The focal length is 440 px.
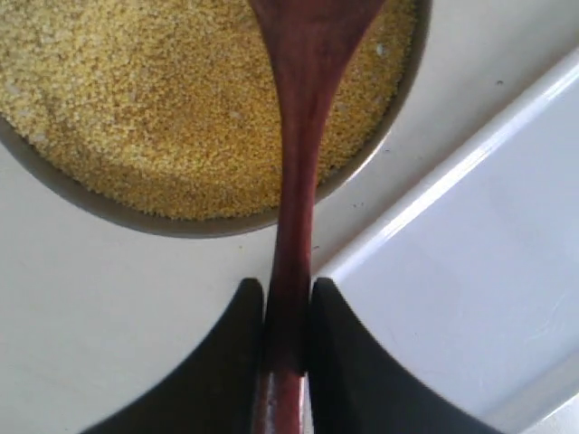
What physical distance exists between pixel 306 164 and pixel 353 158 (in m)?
0.064

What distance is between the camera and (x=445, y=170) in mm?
236

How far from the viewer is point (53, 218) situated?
0.769 ft

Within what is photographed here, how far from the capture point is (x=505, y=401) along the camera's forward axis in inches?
12.12

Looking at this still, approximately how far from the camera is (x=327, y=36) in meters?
0.106

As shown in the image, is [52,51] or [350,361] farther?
[52,51]

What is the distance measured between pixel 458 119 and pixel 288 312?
0.558ft

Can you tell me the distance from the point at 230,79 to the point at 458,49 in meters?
0.122

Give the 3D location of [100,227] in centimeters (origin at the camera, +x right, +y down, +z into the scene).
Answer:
(-10.0, 1.6, 23.9)

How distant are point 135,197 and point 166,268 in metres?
0.089

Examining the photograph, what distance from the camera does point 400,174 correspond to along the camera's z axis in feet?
0.792

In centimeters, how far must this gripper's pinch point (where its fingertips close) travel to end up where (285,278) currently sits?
2.0

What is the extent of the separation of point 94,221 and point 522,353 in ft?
0.904

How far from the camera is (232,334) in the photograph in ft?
0.292

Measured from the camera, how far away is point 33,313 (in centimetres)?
25.4

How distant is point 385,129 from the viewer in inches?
6.20

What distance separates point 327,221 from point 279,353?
149 mm

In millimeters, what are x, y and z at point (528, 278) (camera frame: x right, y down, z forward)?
(145, 49, 272)

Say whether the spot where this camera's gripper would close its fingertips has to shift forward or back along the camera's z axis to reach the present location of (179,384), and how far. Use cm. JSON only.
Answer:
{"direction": "back", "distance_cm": 4.8}

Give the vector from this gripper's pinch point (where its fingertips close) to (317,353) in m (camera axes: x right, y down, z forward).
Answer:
(0.007, 0.002, -0.023)

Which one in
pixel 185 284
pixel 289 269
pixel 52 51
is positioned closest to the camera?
pixel 289 269

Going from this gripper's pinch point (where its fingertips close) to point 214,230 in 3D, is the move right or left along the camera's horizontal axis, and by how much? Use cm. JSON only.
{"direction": "left", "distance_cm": 2.8}

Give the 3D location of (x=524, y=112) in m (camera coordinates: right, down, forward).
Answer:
(0.121, -0.044, 0.230)

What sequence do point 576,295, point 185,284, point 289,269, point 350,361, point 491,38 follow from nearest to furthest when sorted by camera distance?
point 350,361
point 289,269
point 491,38
point 185,284
point 576,295

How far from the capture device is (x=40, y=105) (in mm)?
155

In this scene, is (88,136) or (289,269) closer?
(289,269)

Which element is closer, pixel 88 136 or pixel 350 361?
pixel 350 361
